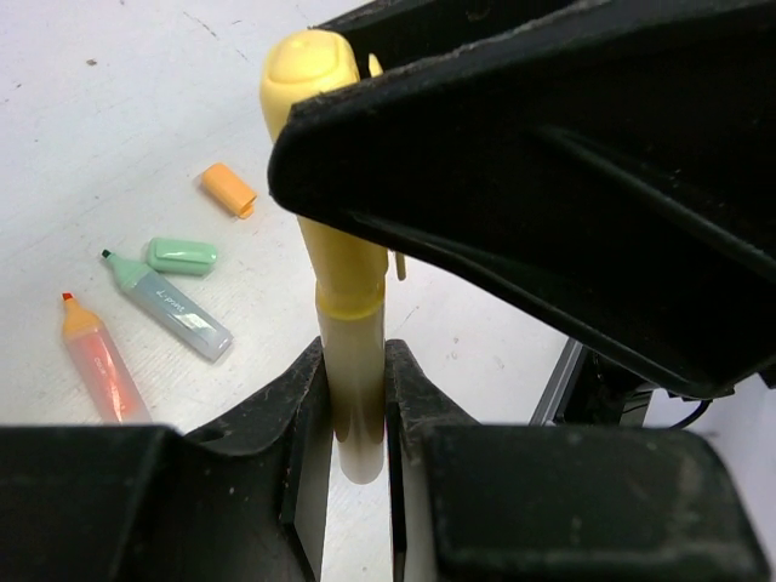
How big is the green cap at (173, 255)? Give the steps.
Actual size ~ 4.4 cm
Edges: (148, 253), (214, 260)
Apparent size = sqrt((214 - 148)**2 + (260 - 253)**2) = 66 px
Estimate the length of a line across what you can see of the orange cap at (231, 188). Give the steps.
Actual size ~ 2.3 cm
Edges: (220, 201), (240, 179)
Apparent size = sqrt((240 - 220)**2 + (201 - 179)**2) = 30 px
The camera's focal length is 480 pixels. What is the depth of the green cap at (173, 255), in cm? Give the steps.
Distance = focal length * actual size / apparent size = 480 * 4.4 / 66 = 32.0 cm
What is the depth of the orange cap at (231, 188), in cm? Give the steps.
Distance = focal length * actual size / apparent size = 480 * 2.3 / 30 = 36.8 cm
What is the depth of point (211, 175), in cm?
36.4
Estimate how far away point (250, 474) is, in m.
0.046
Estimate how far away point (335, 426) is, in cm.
11.1
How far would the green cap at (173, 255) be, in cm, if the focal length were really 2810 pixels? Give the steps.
Distance = focal length * actual size / apparent size = 2810 * 4.4 / 66 = 187.3 cm
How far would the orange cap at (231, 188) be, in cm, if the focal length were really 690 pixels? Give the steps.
Distance = focal length * actual size / apparent size = 690 * 2.3 / 30 = 52.9 cm
